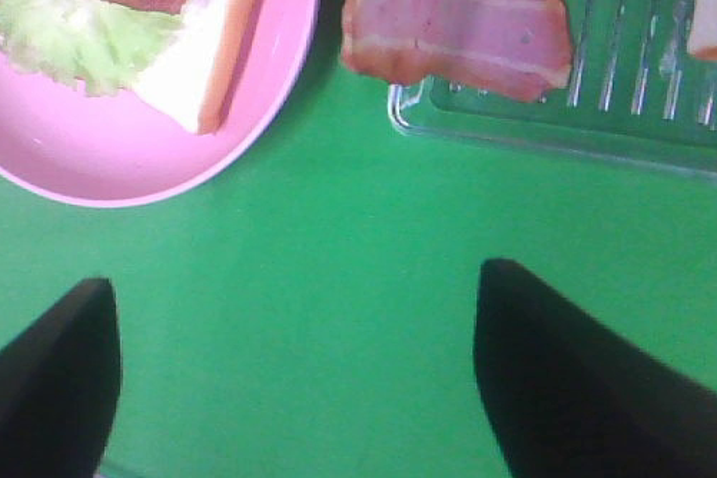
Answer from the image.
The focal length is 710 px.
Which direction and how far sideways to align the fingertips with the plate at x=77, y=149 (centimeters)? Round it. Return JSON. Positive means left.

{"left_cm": 10}

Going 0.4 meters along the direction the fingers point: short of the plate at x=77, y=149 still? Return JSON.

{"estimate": false}

